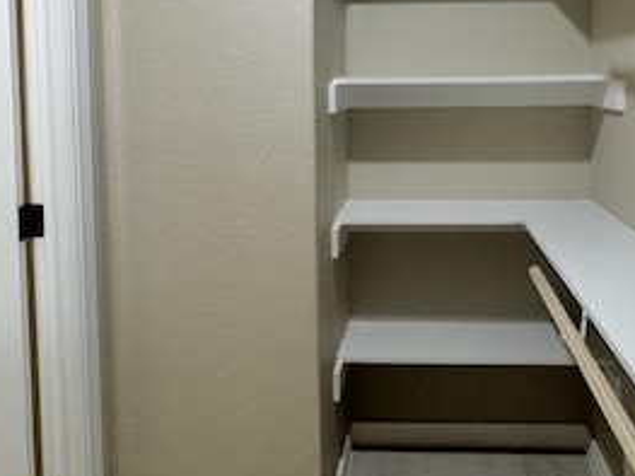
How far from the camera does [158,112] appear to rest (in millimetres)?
1787

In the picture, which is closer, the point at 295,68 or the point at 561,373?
the point at 295,68

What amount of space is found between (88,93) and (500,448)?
1.93 metres

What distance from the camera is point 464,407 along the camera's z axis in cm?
254

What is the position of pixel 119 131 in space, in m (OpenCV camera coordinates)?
(-0.54, -0.31, 1.82)

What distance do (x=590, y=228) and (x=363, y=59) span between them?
0.99 meters

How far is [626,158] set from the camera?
1777mm

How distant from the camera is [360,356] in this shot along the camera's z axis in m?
2.18

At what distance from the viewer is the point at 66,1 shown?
1626 mm

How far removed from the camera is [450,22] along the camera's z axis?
2.17 m

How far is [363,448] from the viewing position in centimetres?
261

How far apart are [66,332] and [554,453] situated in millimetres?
1761

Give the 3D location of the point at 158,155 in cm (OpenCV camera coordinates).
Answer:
(-43, -25, 182)

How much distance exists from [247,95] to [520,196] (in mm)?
1113

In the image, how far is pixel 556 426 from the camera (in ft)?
8.19

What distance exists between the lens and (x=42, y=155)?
174 centimetres

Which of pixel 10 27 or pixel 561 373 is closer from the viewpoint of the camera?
pixel 10 27

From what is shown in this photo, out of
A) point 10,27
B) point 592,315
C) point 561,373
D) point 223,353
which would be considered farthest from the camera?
point 561,373

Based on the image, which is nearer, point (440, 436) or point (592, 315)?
point (592, 315)

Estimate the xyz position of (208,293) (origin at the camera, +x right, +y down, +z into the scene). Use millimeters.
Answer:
(-289, 130, 1894)

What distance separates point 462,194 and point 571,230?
54 cm

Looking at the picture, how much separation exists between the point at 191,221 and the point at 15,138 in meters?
0.49

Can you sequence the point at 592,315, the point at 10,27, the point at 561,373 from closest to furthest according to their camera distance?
the point at 592,315 < the point at 10,27 < the point at 561,373
